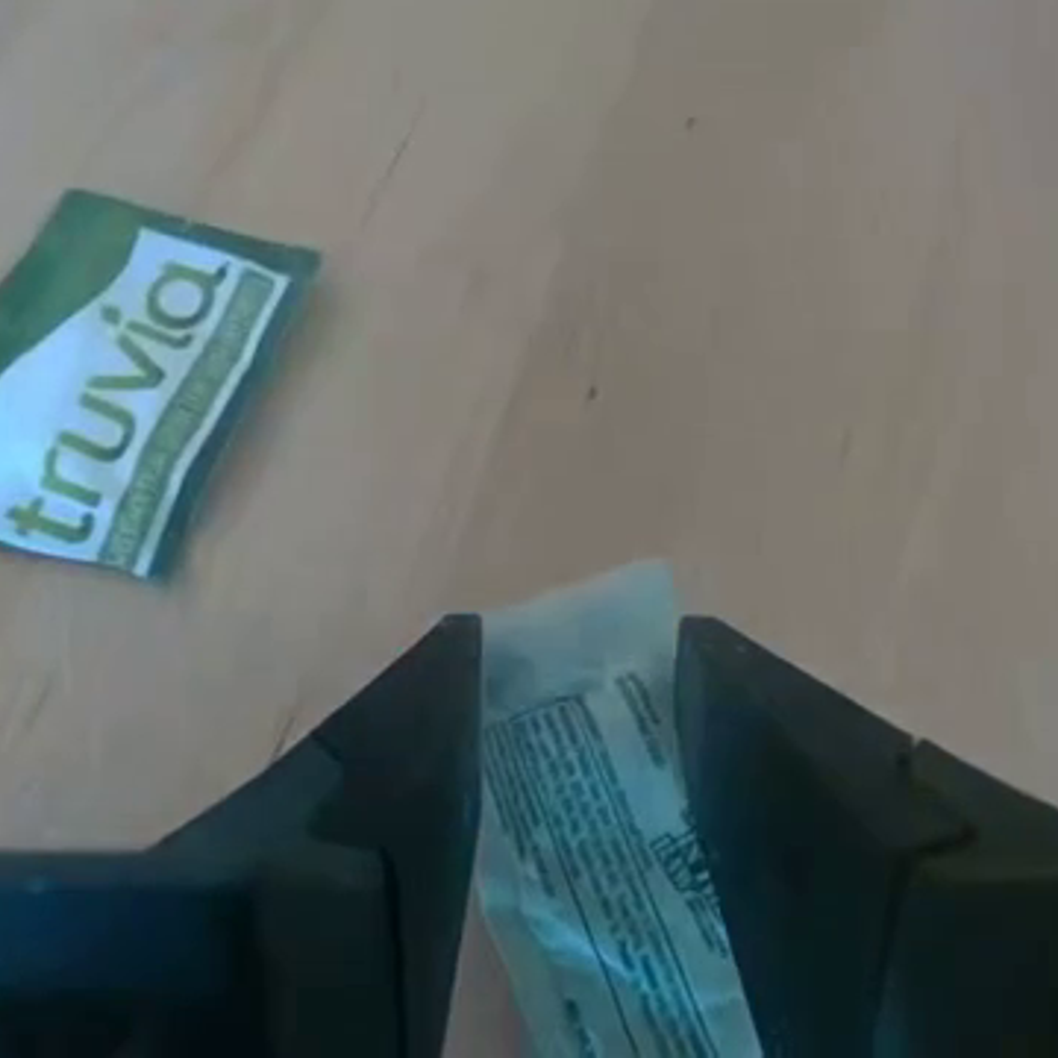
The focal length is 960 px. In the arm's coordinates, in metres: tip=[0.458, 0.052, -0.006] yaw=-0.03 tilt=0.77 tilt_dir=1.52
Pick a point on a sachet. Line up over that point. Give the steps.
Sachet: at (580, 771)
Going straight down, the gripper lands at: (574, 689)
Error right in the picture ≈ 0.000 m
Error up in the picture ≈ -0.009 m
Picture right, in the arm's axes = (cos(yaw), sin(yaw)) = (cos(-0.03), sin(-0.03)) = (1.000, -0.030)
Picture up, in the arm's axes = (-sin(yaw), cos(yaw)) = (0.030, 1.000)
Move = error right * picture right + error up * picture up = 0.000 * (1.000, -0.030) + (-0.009) * (0.030, 1.000) = (0.000, -0.009) m
Goal = tip + move = (0.458, 0.052) + (0.000, -0.009) = (0.458, 0.043) m
Distance to move = sqrt(0.000^2 + (-0.009)^2) = 0.009 m
Lined up to begin with (within 0.02 m)? 0.009 < 0.02, so yes
